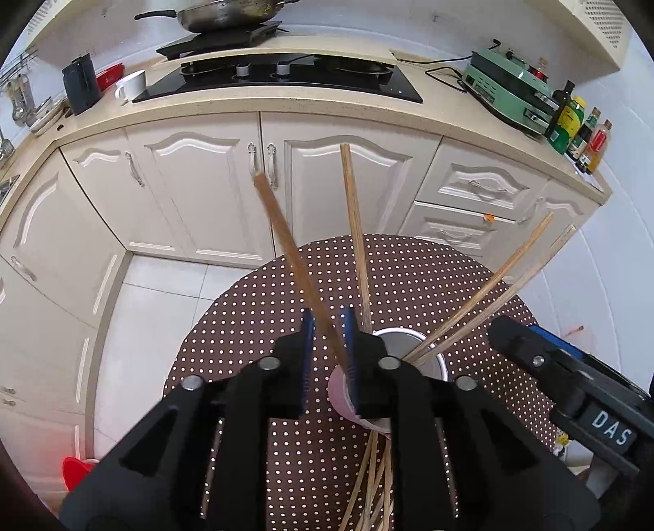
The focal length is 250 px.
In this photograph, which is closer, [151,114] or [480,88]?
[151,114]

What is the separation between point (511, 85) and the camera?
0.438 m

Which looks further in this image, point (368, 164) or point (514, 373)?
point (368, 164)

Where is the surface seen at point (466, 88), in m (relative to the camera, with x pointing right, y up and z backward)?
(0.479, 0.569, -0.637)

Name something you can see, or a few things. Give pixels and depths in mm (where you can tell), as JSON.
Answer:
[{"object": "dark chopstick", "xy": [294, 261]}, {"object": "black hob", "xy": [278, 77], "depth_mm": 467}, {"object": "red basin", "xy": [75, 469]}, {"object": "pan", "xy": [220, 14]}, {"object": "green appliance", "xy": [510, 88], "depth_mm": 445}]

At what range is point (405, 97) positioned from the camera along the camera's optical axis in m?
0.470

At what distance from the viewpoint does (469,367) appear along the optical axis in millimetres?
257

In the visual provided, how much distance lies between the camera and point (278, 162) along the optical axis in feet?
1.869

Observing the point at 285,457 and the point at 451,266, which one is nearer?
the point at 285,457

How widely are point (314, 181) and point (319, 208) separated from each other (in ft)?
0.335

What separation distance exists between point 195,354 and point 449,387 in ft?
0.873

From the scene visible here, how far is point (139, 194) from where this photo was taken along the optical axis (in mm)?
648

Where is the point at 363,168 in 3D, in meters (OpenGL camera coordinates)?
(0.083, 0.199, -0.574)

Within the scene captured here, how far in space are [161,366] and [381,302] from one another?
38.24 inches

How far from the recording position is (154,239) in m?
0.873

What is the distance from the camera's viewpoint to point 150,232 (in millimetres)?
831

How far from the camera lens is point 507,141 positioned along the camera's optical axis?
0.454 metres

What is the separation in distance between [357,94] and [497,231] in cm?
64.1
